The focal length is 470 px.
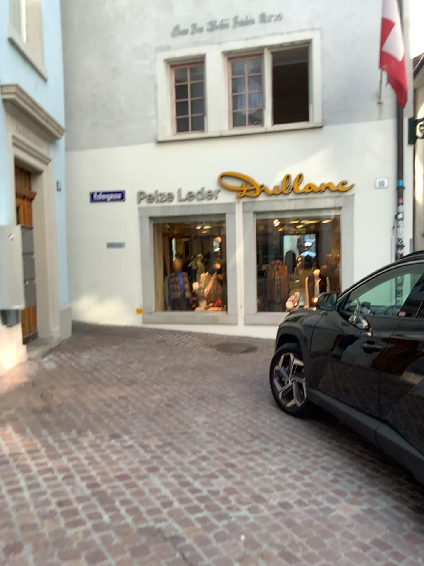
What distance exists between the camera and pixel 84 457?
3.19 metres

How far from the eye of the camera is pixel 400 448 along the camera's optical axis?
3.17 meters

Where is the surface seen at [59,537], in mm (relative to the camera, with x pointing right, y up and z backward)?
(-746, -1245, -2277)

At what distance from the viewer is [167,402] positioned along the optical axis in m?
4.56

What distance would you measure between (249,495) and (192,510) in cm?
41

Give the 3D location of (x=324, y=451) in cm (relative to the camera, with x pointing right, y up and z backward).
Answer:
(88, -134, -369)

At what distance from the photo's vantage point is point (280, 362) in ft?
15.7

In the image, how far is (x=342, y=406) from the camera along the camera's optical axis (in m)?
3.48

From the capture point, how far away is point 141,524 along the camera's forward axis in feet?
8.03

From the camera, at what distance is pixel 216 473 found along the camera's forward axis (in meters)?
3.12

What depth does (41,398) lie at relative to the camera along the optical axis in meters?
4.41

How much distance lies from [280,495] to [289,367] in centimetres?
184

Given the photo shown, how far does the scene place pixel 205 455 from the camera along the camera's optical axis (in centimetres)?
339

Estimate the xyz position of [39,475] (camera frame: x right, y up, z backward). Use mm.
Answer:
(-1071, -1199, -2893)
